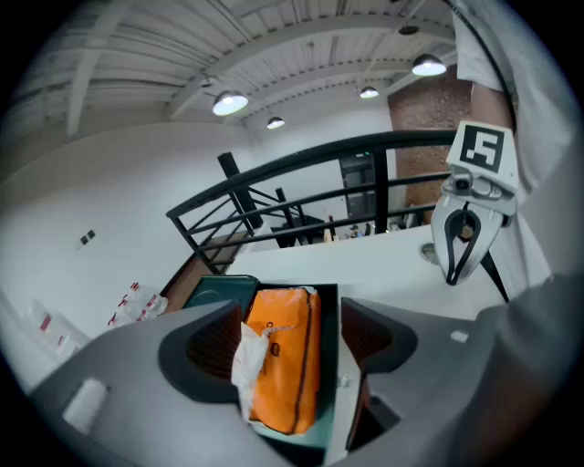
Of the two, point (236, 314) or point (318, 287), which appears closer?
point (236, 314)

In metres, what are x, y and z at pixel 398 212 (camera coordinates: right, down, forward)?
(0.615, -0.116, 0.679)

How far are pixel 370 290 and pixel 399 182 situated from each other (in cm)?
65.7

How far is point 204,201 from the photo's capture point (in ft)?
2.731

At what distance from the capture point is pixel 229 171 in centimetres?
173.7

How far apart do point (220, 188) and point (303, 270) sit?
72.4cm

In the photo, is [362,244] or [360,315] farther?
[362,244]

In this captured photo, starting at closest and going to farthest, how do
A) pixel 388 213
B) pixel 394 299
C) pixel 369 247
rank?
1. pixel 394 299
2. pixel 369 247
3. pixel 388 213

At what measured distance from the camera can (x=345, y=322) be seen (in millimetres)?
74

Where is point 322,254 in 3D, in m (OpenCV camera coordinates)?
(0.076, 0.057, 0.334)

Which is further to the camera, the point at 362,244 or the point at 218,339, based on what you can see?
the point at 362,244

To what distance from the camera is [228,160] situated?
165.0cm

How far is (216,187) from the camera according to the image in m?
0.751

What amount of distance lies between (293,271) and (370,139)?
603 mm

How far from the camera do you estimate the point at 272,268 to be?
353 mm

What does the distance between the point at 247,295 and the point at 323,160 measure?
606mm

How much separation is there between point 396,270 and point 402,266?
0.017 metres

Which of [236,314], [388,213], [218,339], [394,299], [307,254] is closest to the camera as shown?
[218,339]

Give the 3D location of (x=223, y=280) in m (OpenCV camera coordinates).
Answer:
(-0.132, 0.093, 0.239)

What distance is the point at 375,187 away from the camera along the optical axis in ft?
1.981

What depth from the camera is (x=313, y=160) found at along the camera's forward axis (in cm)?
58.5

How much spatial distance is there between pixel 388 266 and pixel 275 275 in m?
0.254

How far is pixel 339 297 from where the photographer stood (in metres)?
0.227
